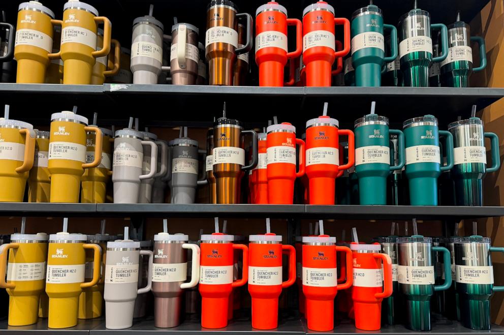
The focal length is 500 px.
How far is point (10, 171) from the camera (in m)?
1.513
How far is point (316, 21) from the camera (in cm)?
156.7
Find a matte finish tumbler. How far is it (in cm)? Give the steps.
Position in the image: (419, 278)
Opposite edges: (419, 235), (419, 330)
Size in the image = 330 - 235 = 95 px
Real size ≈ 27.9 cm
Depth = focal length × real size / size in the image = 500 × 27.9 / 95 = 146.8 cm
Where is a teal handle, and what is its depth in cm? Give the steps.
Position in the image: (446, 268)
Opposite edges: (443, 246), (445, 289)
Size in the image = √((445 - 443)² + (289 - 246)²) = 43 px
Real size ≈ 12.6 cm
Depth = focal length × real size / size in the image = 500 × 12.6 / 43 = 146.5 cm
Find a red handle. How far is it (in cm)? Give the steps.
Position in the image: (385, 275)
Opposite edges: (385, 253), (386, 297)
Size in the image = √((386 - 385)² + (297 - 253)²) = 44 px
Real size ≈ 12.5 cm
Depth = focal length × real size / size in the image = 500 × 12.5 / 44 = 142.0 cm
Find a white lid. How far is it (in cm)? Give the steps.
Position in the image: (69, 116)
Opposite edges: (51, 114), (87, 119)
Size in the image = √((87 - 51)² + (119 - 114)²) = 36 px
Real size ≈ 10.9 cm
Depth = focal length × real size / size in the image = 500 × 10.9 / 36 = 151.4 cm
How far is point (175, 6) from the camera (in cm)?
171.7
